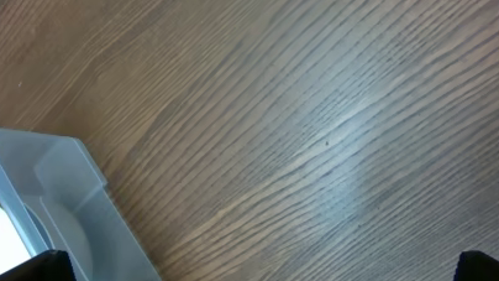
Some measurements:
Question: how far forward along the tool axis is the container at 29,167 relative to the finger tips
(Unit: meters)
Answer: Approx. 0.244 m

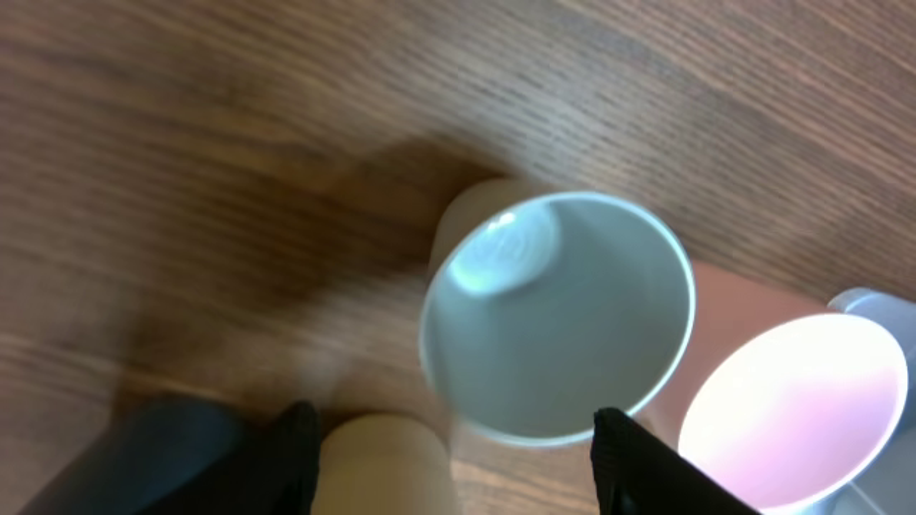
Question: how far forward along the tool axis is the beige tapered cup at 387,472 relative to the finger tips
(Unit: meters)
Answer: Approx. 0.063 m

